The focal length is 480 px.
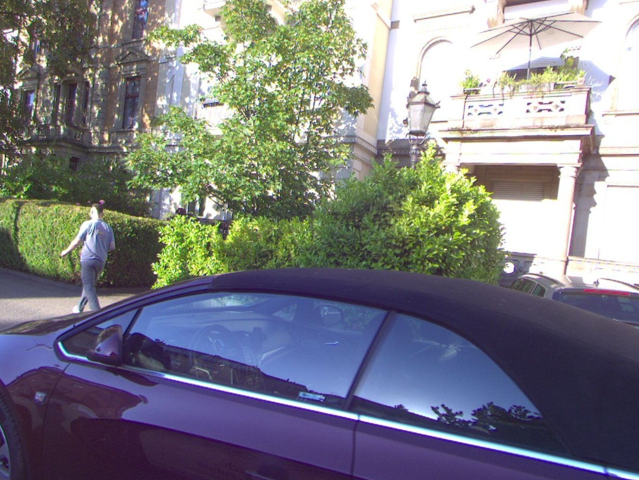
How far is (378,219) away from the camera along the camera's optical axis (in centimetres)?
687

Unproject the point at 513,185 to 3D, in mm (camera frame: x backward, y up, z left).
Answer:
(-13197, 1411, -5285)

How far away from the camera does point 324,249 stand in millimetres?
6976

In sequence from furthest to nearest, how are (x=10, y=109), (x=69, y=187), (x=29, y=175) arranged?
(x=10, y=109), (x=69, y=187), (x=29, y=175)

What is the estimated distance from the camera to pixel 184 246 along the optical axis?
346 inches

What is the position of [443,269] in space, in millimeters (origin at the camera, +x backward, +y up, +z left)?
(-6598, -399, -1701)

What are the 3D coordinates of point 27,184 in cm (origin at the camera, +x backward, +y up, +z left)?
(-1474, 166, 904)

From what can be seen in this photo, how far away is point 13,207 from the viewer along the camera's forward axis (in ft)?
36.7

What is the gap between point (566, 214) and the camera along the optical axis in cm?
1083

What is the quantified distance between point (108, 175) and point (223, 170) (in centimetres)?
1003

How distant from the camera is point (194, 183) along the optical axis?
8.47 metres

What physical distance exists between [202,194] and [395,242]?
4.02 metres

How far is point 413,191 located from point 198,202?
536 centimetres

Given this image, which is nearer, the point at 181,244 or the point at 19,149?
the point at 181,244

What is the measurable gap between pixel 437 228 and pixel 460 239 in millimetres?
415

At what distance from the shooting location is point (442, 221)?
267 inches

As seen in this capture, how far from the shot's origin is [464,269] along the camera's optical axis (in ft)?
24.1

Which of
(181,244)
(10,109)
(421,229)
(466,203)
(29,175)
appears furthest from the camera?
(10,109)

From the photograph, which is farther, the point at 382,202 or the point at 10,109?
the point at 10,109

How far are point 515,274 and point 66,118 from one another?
22367 millimetres

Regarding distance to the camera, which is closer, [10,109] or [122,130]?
[10,109]

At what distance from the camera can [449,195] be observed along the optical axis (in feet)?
22.2

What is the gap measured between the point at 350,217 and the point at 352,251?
18.9 inches
